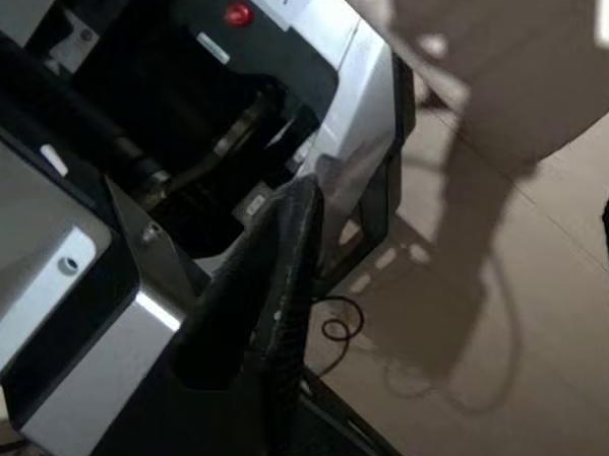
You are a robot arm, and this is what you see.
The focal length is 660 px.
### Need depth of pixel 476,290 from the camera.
about 96.2 cm

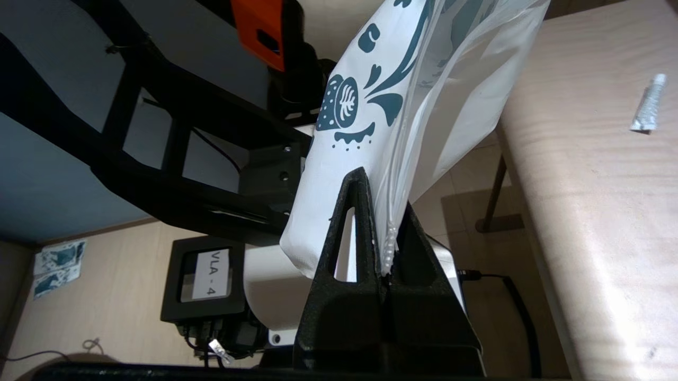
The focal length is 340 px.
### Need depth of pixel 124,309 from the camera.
about 149.1 cm

